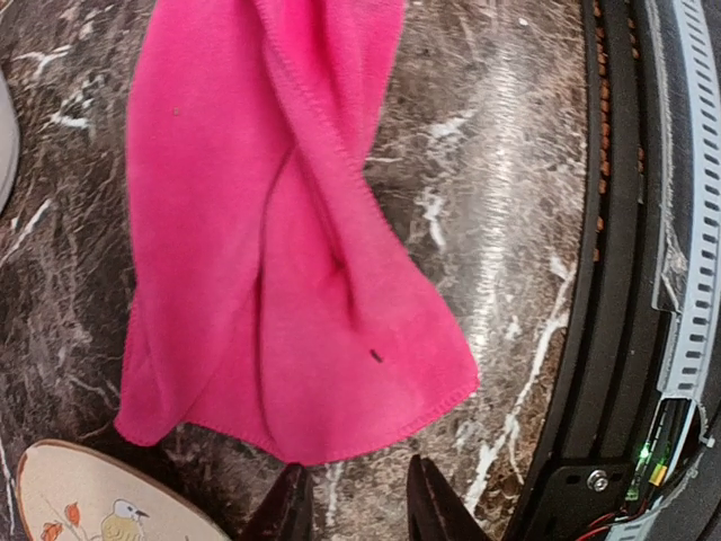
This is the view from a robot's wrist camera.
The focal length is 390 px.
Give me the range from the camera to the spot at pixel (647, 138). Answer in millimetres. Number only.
178
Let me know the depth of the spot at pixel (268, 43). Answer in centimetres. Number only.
17
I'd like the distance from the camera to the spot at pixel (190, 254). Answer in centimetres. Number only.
18
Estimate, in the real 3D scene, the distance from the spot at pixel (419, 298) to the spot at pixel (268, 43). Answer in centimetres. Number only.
15
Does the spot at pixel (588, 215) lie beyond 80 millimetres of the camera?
yes
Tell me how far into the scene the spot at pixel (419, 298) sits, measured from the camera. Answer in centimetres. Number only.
18
